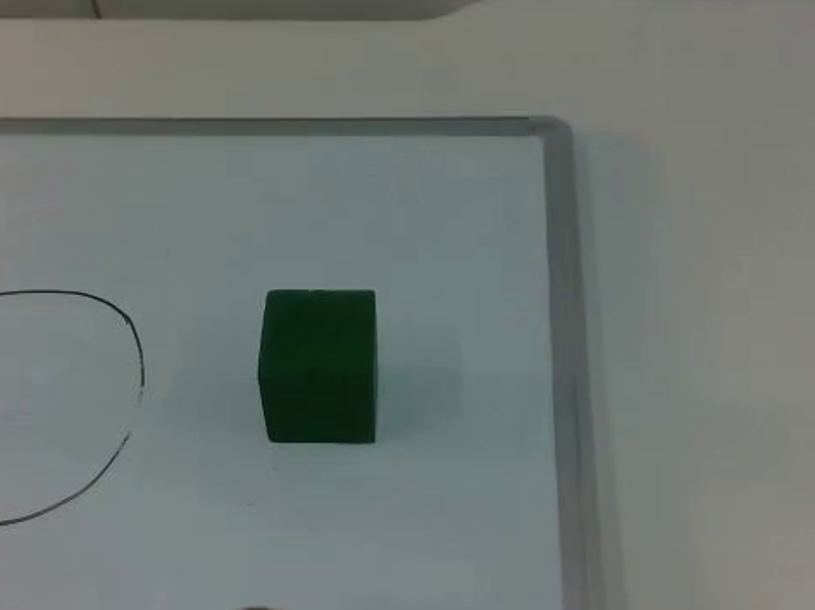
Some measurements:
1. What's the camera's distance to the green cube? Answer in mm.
437mm.
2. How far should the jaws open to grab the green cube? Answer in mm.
48mm.
